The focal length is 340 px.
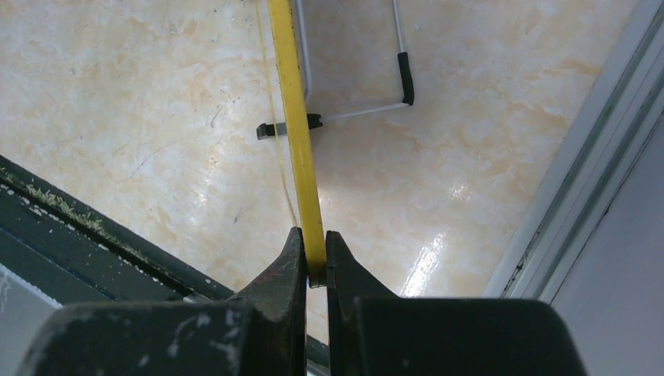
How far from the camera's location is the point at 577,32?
0.306 m

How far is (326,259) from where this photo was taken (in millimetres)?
111

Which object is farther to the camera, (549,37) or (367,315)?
(549,37)

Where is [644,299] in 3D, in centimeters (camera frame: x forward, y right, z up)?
(31.4, 29.2, -10.2)

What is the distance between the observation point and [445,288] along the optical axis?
0.355 m

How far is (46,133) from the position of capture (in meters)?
0.485

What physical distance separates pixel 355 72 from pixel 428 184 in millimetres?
142

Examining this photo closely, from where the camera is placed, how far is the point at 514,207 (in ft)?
1.090

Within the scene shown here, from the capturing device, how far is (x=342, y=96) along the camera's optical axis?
1.205 feet

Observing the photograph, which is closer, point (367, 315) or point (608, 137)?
point (367, 315)

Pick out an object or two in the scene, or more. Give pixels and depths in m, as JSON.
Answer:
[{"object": "board", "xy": [296, 117], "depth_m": 0.094}]

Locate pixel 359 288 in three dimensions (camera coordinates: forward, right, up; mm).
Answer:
(83, 7, -24)

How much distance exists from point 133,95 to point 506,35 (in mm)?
443

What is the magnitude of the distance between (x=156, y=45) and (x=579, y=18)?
1.518 feet

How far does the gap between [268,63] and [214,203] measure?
180mm

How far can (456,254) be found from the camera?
350 millimetres

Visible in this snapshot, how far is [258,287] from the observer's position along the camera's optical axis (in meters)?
0.084

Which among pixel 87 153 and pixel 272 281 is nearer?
pixel 272 281
